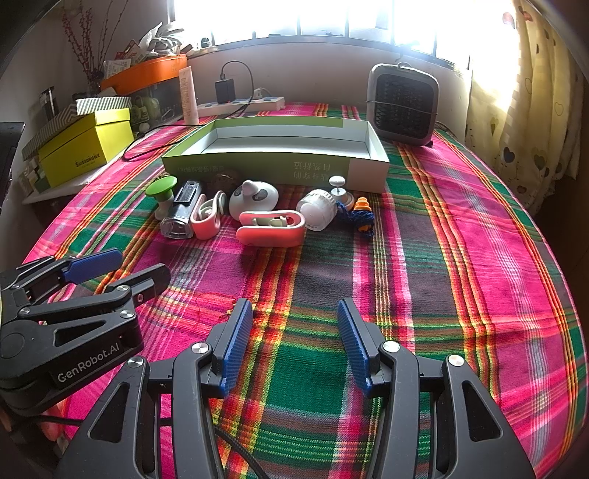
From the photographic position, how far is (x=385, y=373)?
0.067 meters

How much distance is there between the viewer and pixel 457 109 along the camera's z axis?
47.3 centimetres

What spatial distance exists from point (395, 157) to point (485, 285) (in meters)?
0.212

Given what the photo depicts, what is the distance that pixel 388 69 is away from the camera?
0.804ft

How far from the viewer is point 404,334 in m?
0.112

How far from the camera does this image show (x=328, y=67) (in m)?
0.495

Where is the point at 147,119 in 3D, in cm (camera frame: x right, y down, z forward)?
(-42.9, -37.5, 48.6)

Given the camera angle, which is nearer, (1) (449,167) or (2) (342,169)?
(2) (342,169)

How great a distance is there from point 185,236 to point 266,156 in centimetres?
10.1

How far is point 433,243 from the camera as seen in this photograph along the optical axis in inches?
6.34

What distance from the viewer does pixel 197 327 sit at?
0.119 m

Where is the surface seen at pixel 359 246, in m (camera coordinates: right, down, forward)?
(0.049, 0.000, 0.161)

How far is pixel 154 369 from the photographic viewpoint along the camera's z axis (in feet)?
0.210

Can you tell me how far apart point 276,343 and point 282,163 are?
0.504ft

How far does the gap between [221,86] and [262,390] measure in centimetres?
62.5

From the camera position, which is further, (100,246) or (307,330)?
(100,246)

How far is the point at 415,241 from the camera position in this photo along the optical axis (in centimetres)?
16.4

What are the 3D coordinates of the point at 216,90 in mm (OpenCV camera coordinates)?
(-198, -407, 462)

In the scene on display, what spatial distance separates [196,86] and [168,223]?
2.252ft

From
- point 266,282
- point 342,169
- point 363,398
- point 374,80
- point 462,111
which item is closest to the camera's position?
point 363,398

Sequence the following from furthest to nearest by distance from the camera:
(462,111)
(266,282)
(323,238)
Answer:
1. (462,111)
2. (323,238)
3. (266,282)

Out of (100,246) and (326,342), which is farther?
(100,246)

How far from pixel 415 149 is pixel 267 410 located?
1.264ft
